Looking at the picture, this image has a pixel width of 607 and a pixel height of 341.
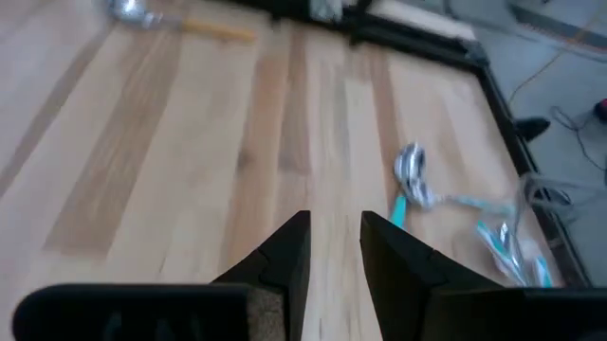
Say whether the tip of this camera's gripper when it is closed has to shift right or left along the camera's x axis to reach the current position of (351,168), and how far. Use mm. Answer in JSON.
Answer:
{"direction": "right", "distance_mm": 42}

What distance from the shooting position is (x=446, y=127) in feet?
1.519

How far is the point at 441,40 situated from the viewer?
0.578 meters

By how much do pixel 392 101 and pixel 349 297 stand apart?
0.973ft

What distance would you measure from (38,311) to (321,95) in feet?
1.345

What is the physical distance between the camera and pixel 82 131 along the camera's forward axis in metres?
0.295

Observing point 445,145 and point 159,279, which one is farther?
point 445,145

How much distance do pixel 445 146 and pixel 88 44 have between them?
0.475m

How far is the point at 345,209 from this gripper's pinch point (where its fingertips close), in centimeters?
22.7

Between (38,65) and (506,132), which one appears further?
(506,132)

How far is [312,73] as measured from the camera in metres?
0.442

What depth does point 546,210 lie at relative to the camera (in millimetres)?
413

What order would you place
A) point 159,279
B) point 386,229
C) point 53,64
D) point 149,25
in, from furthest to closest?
point 149,25, point 53,64, point 159,279, point 386,229

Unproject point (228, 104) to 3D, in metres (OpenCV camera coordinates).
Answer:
(-0.095, -0.081, 0.366)

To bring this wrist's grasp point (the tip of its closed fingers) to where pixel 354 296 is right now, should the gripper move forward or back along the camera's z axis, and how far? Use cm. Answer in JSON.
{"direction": "forward", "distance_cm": 17.5}

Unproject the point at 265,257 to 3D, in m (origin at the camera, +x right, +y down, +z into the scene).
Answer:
(-0.010, 0.019, 0.070)

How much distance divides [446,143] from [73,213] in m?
0.445

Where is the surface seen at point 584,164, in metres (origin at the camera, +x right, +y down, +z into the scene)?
(1.912, -0.055, 2.093)

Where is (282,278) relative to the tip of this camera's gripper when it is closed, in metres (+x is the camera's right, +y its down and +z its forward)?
(-0.016, 0.003, -0.048)

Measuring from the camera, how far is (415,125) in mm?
444

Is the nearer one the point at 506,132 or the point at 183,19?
the point at 183,19

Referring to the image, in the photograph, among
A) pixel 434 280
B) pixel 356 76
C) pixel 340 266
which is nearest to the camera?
pixel 434 280

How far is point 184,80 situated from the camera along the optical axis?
36.7 centimetres

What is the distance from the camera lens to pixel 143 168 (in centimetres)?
29.3

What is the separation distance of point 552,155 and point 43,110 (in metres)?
2.590

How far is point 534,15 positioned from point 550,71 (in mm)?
1080

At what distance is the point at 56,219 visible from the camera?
24.8cm
